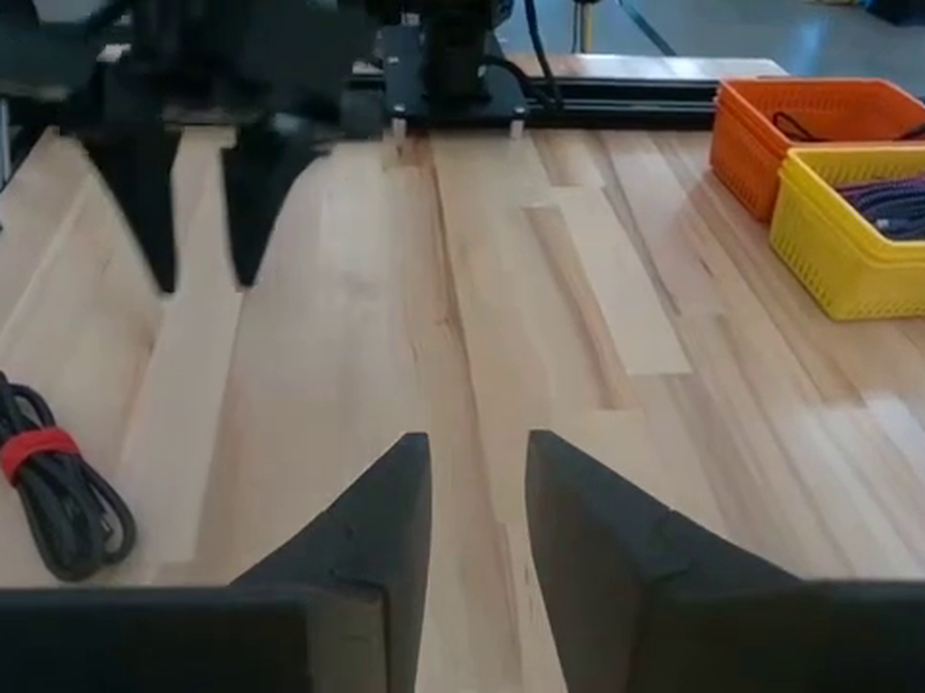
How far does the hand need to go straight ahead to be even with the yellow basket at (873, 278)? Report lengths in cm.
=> about 26.8 centimetres
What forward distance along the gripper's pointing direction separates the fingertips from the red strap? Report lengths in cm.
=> about 15.5 centimetres
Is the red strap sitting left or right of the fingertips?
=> left
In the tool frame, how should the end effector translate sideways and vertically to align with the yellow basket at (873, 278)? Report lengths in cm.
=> 25.9 centimetres right, 3.4 centimetres down
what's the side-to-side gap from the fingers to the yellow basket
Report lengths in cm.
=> 25.9 centimetres right
